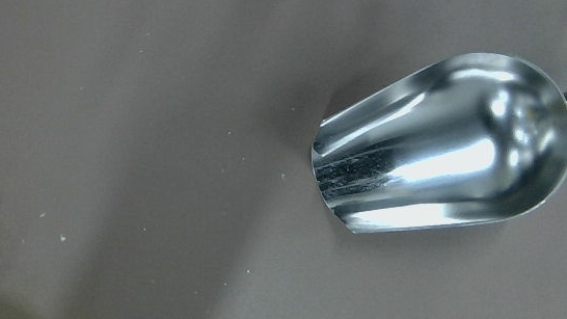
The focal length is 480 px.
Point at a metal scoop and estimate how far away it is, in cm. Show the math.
Location: (443, 145)
Opposite edges: (468, 54), (482, 223)
Size in the image = √((482 - 468)² + (223 - 54)²) = 170 px
Real size ≈ 9.7 cm
Distance from the camera = focal length × real size / size in the image = 480 × 9.7 / 170 = 27.4 cm
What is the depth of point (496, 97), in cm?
27.9
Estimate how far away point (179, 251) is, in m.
0.29
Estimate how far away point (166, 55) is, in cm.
30.4
